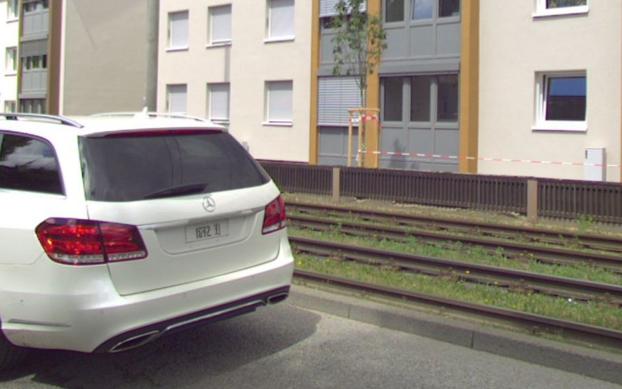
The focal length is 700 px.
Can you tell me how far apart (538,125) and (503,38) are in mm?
2252

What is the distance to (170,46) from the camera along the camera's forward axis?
26085 mm

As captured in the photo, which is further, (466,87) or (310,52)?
(310,52)

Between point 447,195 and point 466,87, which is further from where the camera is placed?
point 466,87

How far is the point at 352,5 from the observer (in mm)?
16730

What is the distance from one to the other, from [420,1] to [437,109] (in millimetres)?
3741

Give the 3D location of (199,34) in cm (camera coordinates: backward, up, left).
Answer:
(-2466, 558, 399)

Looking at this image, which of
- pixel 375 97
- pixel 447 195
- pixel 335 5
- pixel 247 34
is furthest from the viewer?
pixel 247 34

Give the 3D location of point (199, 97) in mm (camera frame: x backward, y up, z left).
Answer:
(-24855, 3355, 3995)

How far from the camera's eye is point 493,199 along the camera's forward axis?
1146 cm

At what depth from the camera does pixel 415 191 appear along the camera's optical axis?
12.5m

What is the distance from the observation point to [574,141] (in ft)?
52.6

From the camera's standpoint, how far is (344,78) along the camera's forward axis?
65.0 ft

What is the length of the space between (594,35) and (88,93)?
23538 millimetres

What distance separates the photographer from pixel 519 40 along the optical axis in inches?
658

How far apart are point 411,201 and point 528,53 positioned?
635 cm

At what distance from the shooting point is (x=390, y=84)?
19.4 metres

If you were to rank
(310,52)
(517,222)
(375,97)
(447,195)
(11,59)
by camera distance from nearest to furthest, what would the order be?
(517,222)
(447,195)
(375,97)
(310,52)
(11,59)

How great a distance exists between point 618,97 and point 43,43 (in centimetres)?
2536

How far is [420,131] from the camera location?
18293 millimetres

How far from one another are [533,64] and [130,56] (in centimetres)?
2235

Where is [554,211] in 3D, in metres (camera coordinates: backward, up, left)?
(-10.77, -0.24, -3.71)
